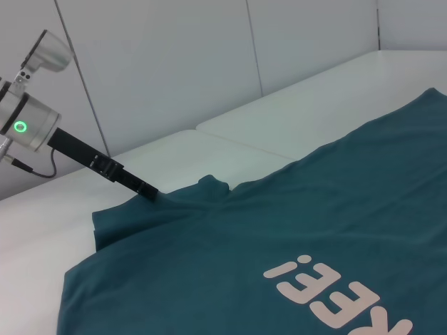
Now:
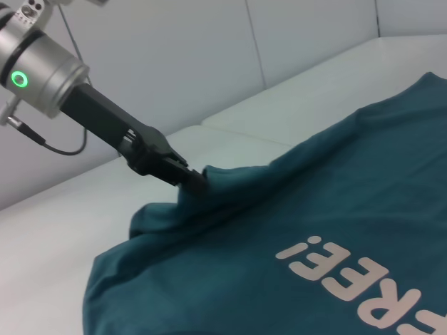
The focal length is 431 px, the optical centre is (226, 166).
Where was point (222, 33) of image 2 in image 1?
[221, 38]
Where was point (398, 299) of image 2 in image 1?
[389, 330]
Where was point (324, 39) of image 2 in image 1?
[324, 49]
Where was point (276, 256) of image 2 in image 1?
[264, 274]
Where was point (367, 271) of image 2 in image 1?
[357, 297]
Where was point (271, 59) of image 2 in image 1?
[270, 66]
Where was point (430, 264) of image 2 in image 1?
[424, 292]
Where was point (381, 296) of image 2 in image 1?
[370, 325]
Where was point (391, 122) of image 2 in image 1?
[389, 139]
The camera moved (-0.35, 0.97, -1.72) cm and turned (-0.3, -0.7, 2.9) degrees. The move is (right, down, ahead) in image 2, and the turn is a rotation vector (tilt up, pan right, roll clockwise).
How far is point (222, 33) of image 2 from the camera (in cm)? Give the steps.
In image 1: (221, 38)
Lens distortion: small
Corrected for the turn = (221, 38) rotated by (0.3, 0.7, -2.9) degrees = (220, 36)
Shift in y = 36 − 33 = 3 px, too small to triangulate
Depth ≈ 93.8 cm
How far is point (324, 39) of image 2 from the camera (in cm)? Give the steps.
In image 1: (324, 49)
Lens distortion: small
Corrected for the turn = (324, 49) rotated by (0.3, 0.7, -2.9) degrees = (324, 41)
Shift in y = 41 − 39 = 2 px, too small to triangulate
Depth ≈ 108.6 cm
